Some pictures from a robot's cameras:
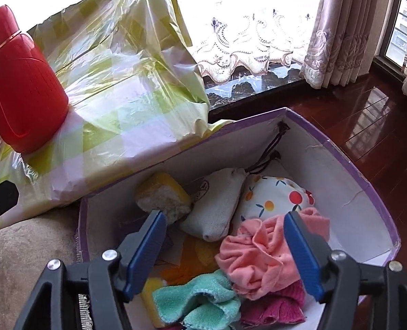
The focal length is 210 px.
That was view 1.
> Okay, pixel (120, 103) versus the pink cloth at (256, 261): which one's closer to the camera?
The pink cloth at (256, 261) is closest.
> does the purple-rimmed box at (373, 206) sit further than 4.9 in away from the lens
Yep.
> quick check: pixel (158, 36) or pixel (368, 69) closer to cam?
It looks like pixel (158, 36) is nearer.
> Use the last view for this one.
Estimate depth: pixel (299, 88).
Maybe 44.9 in.
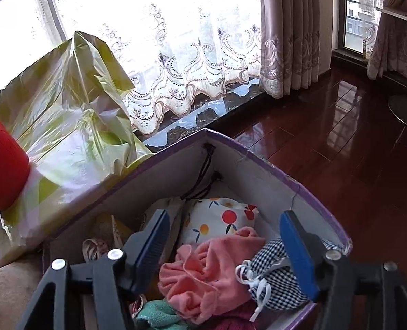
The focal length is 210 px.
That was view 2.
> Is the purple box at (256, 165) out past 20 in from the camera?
Nope.
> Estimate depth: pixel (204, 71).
It's about 40.0 in away.
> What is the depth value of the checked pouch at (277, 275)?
About 6.6 in.
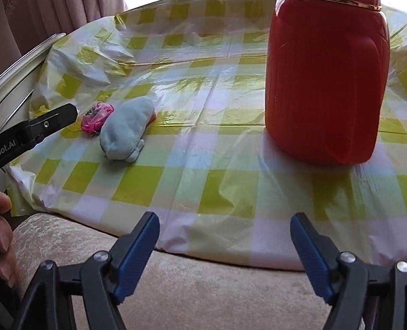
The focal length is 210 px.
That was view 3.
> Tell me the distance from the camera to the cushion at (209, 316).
Somewhere near 4.4 in.
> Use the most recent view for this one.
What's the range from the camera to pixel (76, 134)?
Looks like 14.2 in.
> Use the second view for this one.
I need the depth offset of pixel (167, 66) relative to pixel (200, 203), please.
By about 23.7 in.
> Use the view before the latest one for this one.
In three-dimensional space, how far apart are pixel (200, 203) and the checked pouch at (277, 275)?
Roughly 5.8 in.
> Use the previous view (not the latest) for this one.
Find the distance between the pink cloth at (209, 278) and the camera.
About 7.9 in.
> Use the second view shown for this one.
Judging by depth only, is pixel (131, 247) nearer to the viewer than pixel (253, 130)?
Yep.
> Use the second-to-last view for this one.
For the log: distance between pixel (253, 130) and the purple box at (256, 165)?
Around 36.9 in, point to point.
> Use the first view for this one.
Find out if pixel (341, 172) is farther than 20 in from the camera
Nope.
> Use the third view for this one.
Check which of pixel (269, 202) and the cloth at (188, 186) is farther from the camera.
Probably the cloth at (188, 186).
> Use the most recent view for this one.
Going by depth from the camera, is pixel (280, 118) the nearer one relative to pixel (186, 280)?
Nope.
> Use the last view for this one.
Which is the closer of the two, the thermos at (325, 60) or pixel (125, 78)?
The thermos at (325, 60).
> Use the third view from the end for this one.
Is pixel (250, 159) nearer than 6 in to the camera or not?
Nope.
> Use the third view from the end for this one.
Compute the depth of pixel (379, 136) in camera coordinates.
Pixel (379, 136) sits about 35.8 in away.
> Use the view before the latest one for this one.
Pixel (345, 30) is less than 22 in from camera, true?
Nope.
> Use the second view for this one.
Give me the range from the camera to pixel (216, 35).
Pixel (216, 35) sits about 35.8 in away.
